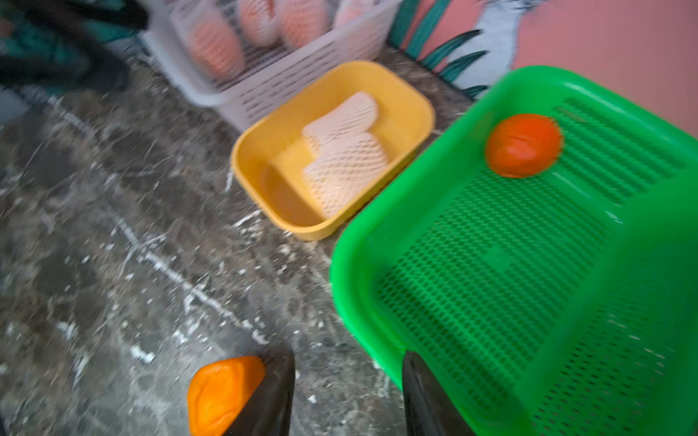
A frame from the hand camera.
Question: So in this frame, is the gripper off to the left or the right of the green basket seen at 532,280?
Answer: left

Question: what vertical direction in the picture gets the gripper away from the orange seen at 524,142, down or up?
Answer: down

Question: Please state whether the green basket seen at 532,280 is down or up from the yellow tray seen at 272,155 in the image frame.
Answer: down

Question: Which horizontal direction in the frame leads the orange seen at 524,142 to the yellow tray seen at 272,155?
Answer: left

